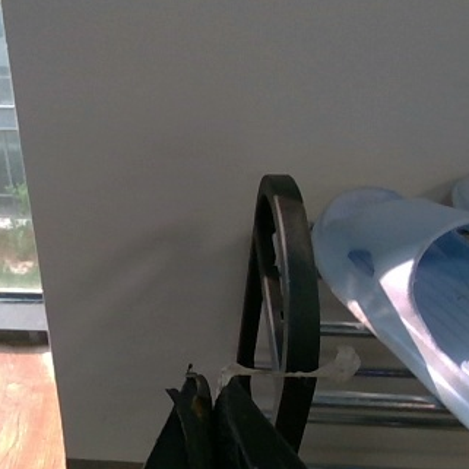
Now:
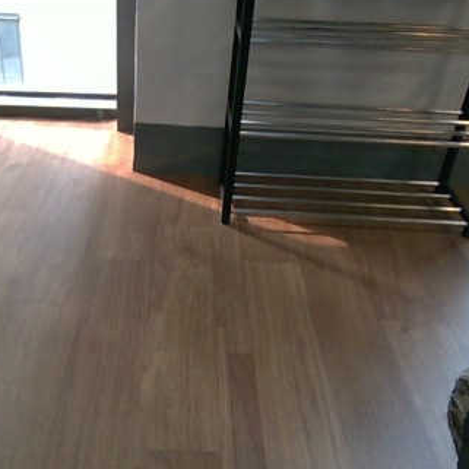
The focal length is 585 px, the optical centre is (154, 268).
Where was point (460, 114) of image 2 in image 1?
hidden
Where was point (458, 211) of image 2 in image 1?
hidden
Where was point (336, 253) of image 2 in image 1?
hidden
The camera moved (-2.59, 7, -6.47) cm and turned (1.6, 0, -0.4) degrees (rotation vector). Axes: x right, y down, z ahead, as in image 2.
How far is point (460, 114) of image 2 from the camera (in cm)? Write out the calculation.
Same point in image 1: hidden, so can't triangulate
Depth ≈ 120.5 cm
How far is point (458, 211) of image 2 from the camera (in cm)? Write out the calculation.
Same point in image 1: hidden, so can't triangulate
Depth ≈ 121.2 cm
